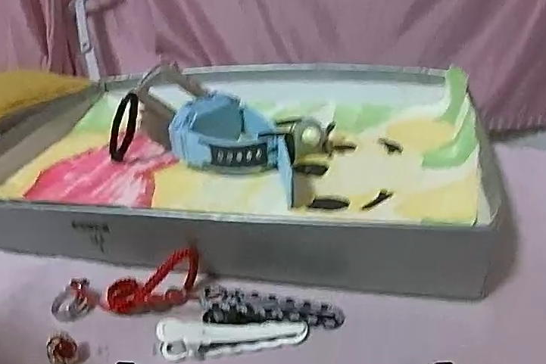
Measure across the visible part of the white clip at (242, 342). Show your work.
Physical size ≈ 5.6 cm
Edges: (156, 339), (300, 344)
Size in the image = √((300 − 156)² + (344 − 339)²) = 144 px
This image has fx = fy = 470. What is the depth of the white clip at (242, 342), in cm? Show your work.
Distance = focal length × physical size ÷ size in the image = 470 × 5.6 ÷ 144 = 18.3 cm
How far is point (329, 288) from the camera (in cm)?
20.1
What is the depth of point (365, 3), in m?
1.09
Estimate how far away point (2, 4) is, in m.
1.30
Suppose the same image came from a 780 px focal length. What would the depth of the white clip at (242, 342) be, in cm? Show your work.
Distance = focal length × physical size ÷ size in the image = 780 × 5.6 ÷ 144 = 30.3 cm
